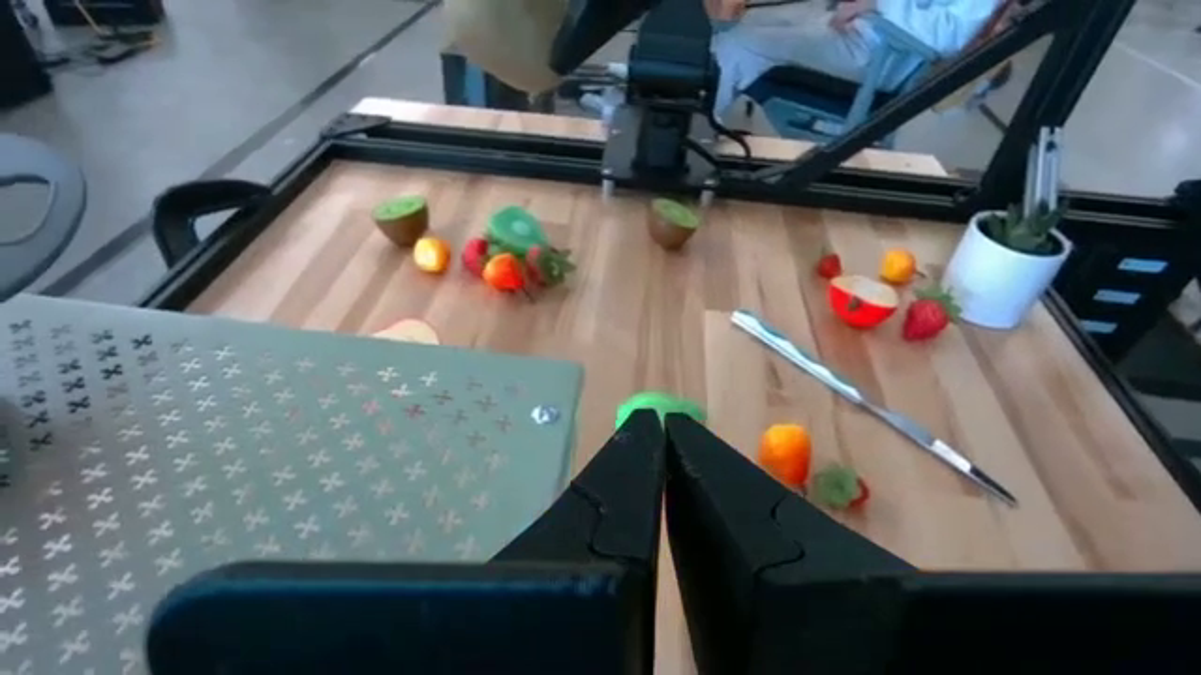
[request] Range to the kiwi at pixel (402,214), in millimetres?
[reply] Somewhere near 535 millimetres.
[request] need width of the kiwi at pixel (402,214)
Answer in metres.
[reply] 0.043 metres or so.
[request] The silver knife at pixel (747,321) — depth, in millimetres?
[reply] It's 492 millimetres away.
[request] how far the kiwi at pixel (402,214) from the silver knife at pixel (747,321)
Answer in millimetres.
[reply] It comes to 312 millimetres.
